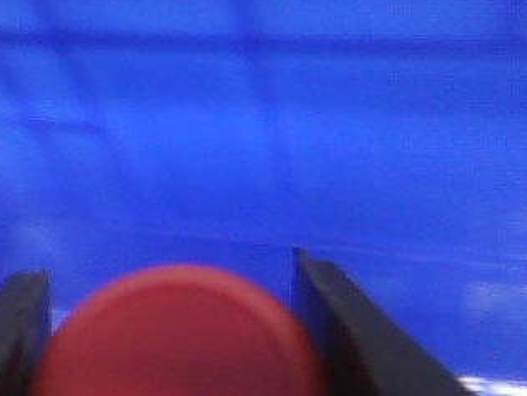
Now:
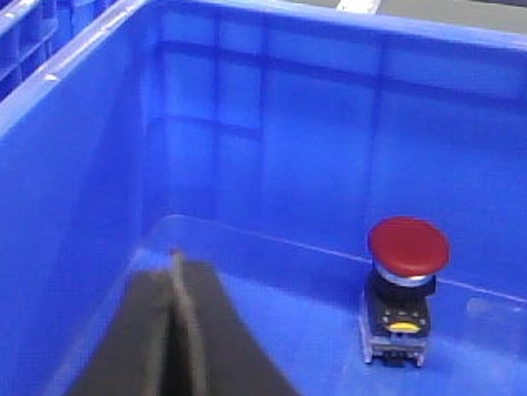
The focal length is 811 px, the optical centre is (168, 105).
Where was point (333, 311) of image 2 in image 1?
hidden
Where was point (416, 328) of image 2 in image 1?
out of view
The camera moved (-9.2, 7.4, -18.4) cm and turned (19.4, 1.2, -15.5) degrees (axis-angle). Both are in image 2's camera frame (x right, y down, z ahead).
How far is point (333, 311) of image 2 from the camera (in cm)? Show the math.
Match in image 1: hidden, so can't triangulate
Depth by eye ≈ 42.5 cm
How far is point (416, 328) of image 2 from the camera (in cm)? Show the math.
Match in image 1: out of view, so can't triangulate
Depth by eye ≈ 38.0 cm
